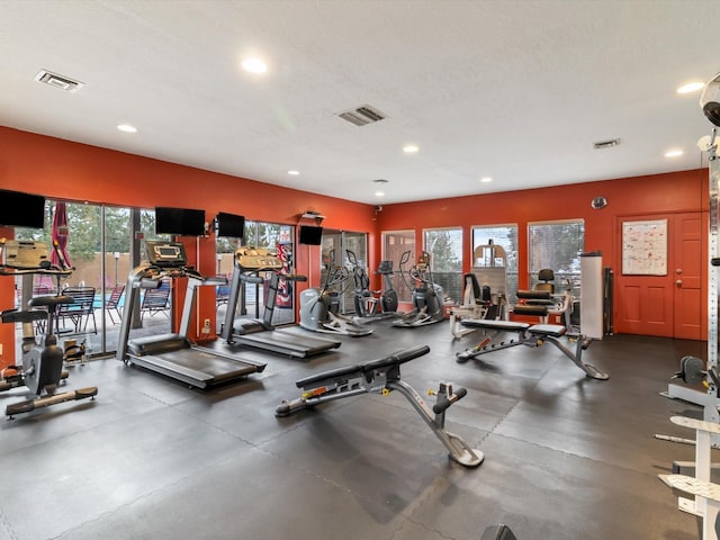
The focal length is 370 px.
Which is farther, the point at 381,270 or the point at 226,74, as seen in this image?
the point at 381,270

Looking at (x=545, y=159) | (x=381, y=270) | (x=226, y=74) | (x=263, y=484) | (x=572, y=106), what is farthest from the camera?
(x=381, y=270)

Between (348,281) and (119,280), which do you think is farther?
(348,281)

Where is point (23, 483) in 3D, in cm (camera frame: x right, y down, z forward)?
(-218, 138, 238)

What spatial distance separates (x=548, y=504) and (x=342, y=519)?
3.97 feet

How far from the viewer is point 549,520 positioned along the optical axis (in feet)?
6.67

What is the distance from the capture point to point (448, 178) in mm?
7242

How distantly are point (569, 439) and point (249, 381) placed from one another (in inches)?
132

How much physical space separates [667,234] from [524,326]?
4.18 m

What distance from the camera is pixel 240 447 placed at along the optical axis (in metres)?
2.85

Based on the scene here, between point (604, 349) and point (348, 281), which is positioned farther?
point (348, 281)

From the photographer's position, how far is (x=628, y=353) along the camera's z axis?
5.62m

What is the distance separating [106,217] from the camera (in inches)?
215

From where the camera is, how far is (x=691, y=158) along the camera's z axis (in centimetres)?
582

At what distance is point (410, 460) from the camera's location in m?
2.65

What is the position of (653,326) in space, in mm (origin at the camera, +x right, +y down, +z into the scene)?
(5560, 1078, 6988)

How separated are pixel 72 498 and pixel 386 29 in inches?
144

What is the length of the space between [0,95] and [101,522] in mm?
4085

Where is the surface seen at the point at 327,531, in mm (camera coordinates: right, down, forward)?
(-170, 1384, 1948)

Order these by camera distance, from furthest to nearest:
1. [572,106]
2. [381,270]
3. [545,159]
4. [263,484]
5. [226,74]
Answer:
1. [381,270]
2. [545,159]
3. [572,106]
4. [226,74]
5. [263,484]

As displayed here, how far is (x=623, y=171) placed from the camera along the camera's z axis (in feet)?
21.9

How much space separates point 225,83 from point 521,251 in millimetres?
7089

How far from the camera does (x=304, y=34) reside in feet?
8.70
